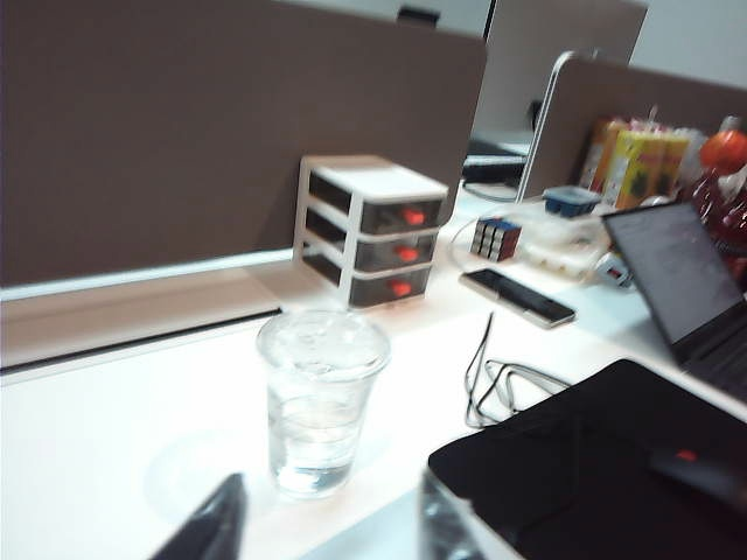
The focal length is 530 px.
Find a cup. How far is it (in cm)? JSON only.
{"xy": [325, 356], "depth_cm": 35.4}
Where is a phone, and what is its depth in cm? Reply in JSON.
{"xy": [535, 306], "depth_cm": 75.0}
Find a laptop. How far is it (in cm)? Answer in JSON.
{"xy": [691, 292], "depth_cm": 75.8}
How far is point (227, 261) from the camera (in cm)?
74.3
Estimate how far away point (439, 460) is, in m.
0.45
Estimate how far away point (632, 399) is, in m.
0.58
